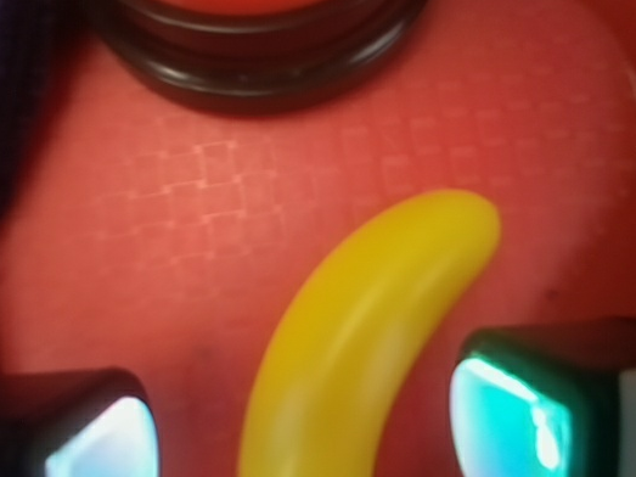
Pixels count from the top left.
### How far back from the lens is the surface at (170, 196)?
92 mm

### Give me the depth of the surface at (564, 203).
95 mm

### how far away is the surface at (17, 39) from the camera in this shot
81 mm

